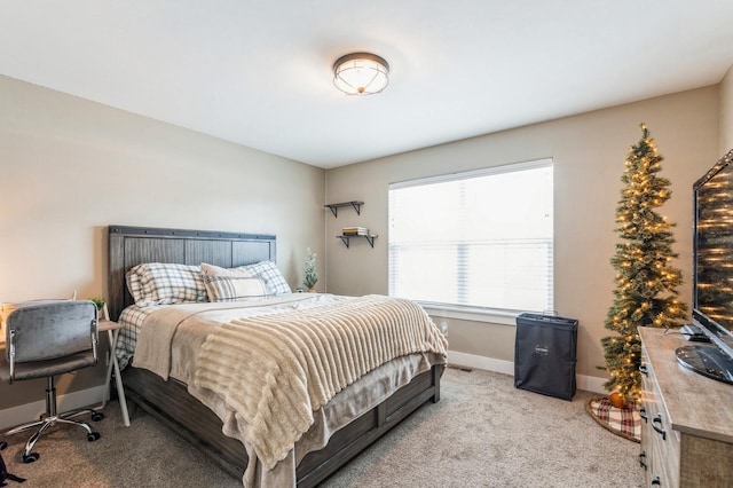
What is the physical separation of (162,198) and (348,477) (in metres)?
2.93

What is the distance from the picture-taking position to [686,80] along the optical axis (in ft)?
8.27

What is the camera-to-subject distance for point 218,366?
5.75 feet

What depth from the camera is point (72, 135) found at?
9.09 feet

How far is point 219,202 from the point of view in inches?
148

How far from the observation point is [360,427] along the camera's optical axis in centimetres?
205

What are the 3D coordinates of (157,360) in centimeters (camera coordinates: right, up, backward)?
(-136, -76, -221)

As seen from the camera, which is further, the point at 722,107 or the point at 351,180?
the point at 351,180

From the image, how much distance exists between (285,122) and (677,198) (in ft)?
11.2

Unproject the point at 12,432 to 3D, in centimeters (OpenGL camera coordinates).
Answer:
(-230, -122, -221)

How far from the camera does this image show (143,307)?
2.74 meters

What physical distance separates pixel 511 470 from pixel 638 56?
2711 mm

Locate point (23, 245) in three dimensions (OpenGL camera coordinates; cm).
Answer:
(-257, -1, -254)

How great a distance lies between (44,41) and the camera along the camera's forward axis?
2064 millimetres

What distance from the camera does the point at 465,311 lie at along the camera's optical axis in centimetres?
376

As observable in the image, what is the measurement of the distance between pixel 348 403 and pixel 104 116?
3.13 m

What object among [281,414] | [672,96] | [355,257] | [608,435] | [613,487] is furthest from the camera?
[355,257]

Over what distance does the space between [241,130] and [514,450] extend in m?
3.62

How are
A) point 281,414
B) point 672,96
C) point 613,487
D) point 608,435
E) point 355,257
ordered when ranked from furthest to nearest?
1. point 355,257
2. point 672,96
3. point 608,435
4. point 613,487
5. point 281,414

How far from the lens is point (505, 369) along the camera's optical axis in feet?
11.4

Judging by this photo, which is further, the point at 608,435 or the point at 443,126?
the point at 443,126

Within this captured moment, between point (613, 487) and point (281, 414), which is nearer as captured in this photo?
point (281, 414)

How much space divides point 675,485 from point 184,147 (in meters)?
4.07
